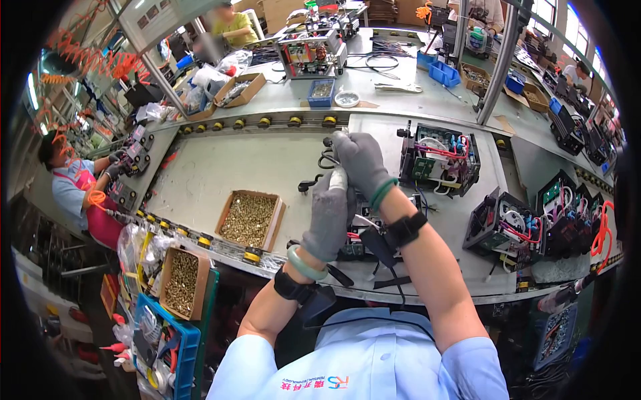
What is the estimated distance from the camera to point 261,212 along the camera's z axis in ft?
2.199

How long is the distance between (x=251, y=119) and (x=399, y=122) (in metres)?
0.634

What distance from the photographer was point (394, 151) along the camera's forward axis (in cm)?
61.2

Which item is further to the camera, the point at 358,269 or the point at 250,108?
the point at 250,108

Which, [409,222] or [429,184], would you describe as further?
[429,184]

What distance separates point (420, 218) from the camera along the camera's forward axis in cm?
25.2

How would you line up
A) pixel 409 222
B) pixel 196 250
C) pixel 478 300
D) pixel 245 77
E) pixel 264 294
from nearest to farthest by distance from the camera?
pixel 409 222 → pixel 264 294 → pixel 478 300 → pixel 196 250 → pixel 245 77

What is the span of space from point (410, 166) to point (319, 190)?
29.8 centimetres

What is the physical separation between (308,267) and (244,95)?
0.892m

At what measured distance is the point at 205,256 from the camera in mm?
562

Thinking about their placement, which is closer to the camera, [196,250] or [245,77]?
[196,250]

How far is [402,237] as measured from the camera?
259 millimetres

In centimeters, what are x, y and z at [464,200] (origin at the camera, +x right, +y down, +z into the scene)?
(42.8, 1.6, 48.3)

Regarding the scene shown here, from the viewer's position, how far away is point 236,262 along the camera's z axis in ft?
1.771

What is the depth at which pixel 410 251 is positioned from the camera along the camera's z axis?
0.255 metres

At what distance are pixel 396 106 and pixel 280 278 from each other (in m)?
0.723

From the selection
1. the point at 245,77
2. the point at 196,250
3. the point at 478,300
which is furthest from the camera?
the point at 245,77

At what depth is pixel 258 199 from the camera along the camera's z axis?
0.696m

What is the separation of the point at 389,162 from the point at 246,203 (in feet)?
1.660

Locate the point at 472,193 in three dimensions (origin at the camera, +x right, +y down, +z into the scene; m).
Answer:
(0.460, -0.004, 0.479)

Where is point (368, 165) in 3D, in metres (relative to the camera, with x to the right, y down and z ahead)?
(0.070, -0.040, 0.276)

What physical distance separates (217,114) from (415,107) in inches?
37.32

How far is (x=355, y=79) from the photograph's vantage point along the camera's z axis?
84.5cm
